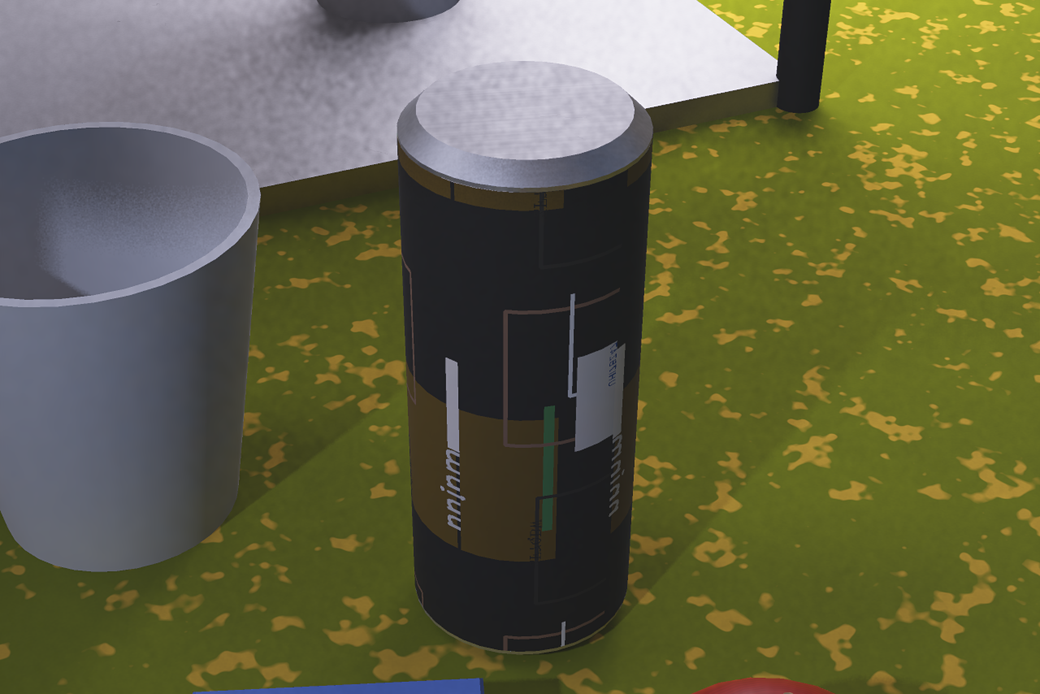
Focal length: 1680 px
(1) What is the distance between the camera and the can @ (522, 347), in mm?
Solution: 347
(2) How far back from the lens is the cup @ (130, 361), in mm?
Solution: 381
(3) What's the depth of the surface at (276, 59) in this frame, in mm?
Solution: 650
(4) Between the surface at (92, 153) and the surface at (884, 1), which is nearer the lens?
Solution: surface at (92, 153)
